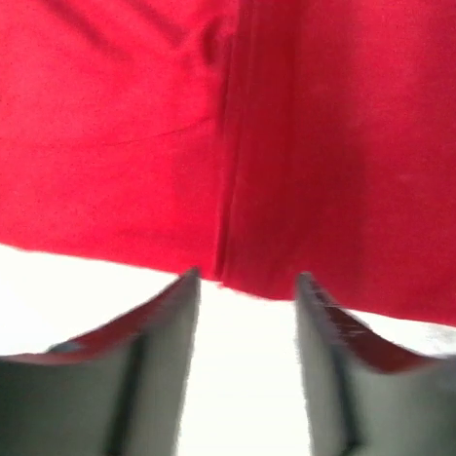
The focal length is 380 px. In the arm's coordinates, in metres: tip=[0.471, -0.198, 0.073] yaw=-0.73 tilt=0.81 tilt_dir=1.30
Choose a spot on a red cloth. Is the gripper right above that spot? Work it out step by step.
Red cloth: at (379, 146)
Spot straight below the gripper: (268, 269)
Offset right in the image ≈ 0.041 m
Offset up in the image ≈ 0.053 m
Image right, in the arm's axes = (cos(yaw), sin(yaw)) = (cos(-0.73), sin(-0.73)) = (0.745, -0.667)
Image up, in the arm's axes = (-sin(yaw), cos(yaw)) = (0.667, 0.745)
Move = offset right × image right + offset up × image up = 0.041 × (0.745, -0.667) + 0.053 × (0.667, 0.745) = (0.066, 0.012) m
Target = tip + move = (0.471, -0.198) + (0.066, 0.012) = (0.537, -0.186) m
Distance to move = √(0.066² + 0.012²) = 0.067 m
Lined up (within 0.02 m)? 0.067 ≥ 0.02, so no
